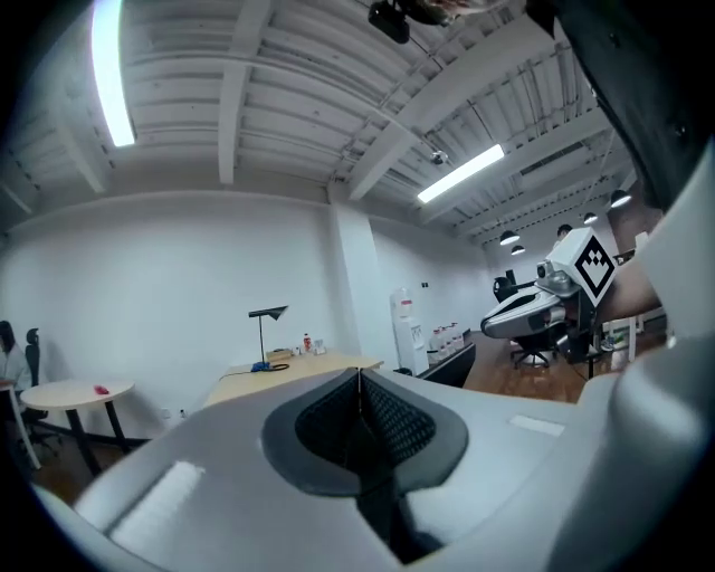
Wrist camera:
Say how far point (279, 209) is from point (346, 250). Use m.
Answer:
I'd say 1.045 m.
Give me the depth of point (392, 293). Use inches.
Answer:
106.3 in from the camera.
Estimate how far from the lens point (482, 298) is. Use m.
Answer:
Depth: 5.015 m.
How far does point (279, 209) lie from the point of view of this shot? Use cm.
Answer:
I'd estimate 196.4 cm.
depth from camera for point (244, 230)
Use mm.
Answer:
Approximately 1668 mm.
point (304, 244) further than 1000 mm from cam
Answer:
Yes
